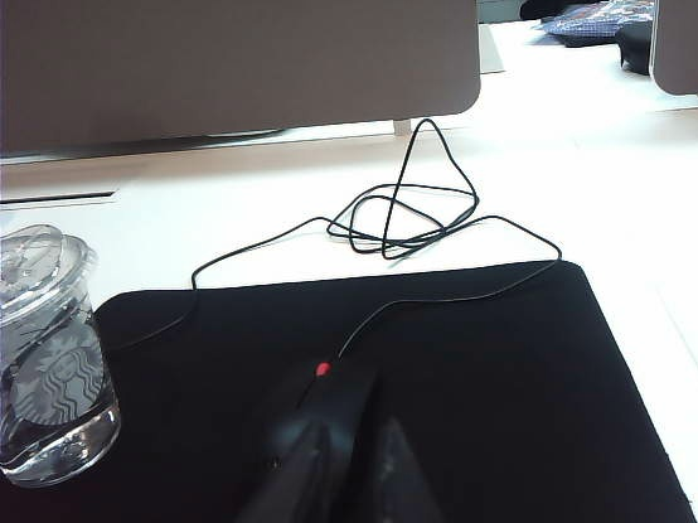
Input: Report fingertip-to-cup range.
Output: 9.2 in
